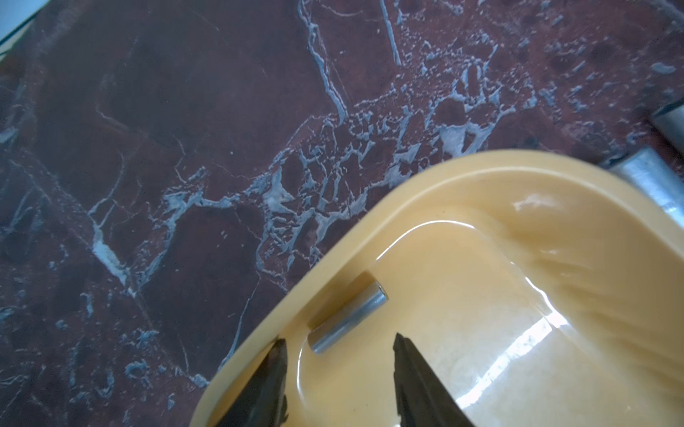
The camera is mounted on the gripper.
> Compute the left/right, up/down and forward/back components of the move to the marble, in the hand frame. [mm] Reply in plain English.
Shift 80 mm to the left, 64 mm up and 92 mm forward.
